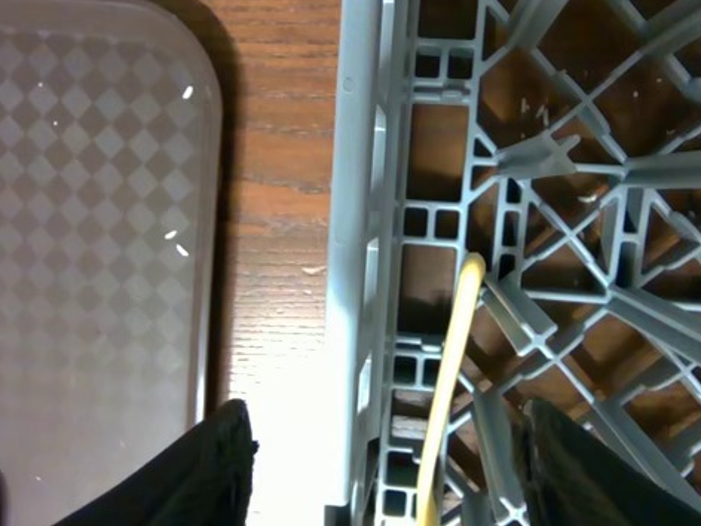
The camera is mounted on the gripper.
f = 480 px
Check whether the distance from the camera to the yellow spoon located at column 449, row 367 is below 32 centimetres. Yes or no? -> yes
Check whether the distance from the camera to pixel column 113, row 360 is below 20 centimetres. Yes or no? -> no
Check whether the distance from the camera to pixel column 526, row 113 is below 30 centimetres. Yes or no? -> yes
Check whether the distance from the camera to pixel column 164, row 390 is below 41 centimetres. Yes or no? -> yes
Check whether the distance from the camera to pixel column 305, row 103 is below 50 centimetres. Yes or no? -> yes
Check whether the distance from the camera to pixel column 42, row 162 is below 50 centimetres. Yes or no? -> yes
